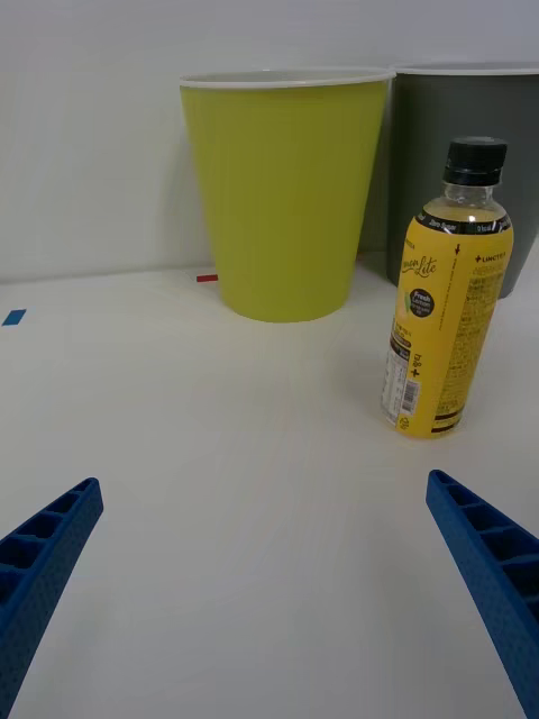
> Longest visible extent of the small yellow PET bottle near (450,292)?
That's around 20.4 centimetres.
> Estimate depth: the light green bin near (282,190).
Its depth is about 39.2 centimetres.
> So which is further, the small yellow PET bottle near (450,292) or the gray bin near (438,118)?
The gray bin, I'd say.
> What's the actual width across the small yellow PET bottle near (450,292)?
Looks like 6.3 centimetres.
